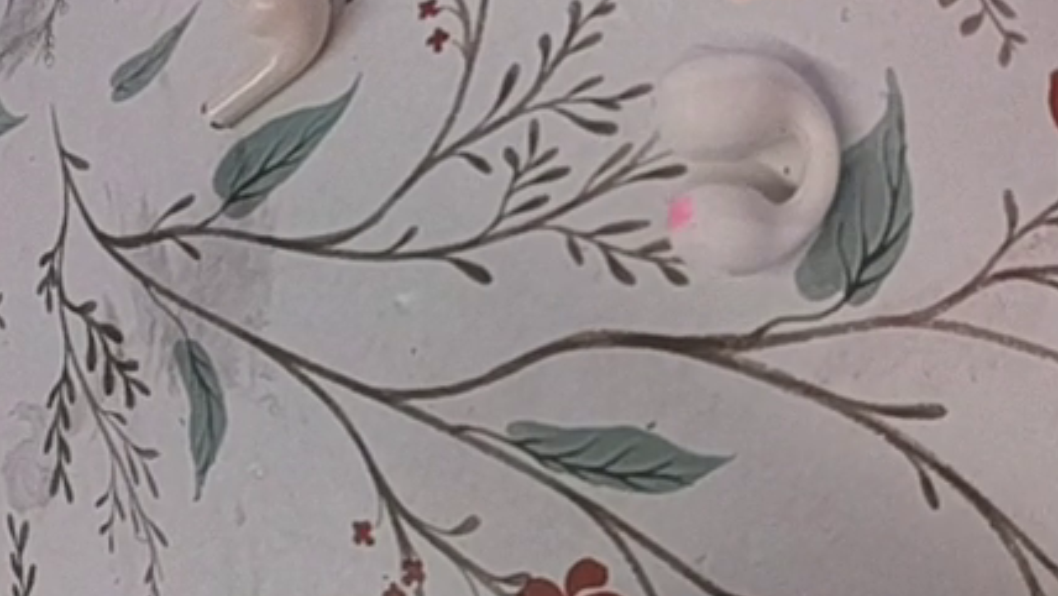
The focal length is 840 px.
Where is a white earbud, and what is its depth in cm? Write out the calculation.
Location: (732, 110)
Edges: (749, 55), (749, 273)
Size in pixels = 273 - 55 = 218 px
Real size ~ 2.6 cm
Depth = focal length * real size / size in pixels = 840 * 2.6 / 218 = 10.0 cm
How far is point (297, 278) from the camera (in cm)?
12.8
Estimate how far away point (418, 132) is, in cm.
12.4
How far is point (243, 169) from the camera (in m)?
0.135
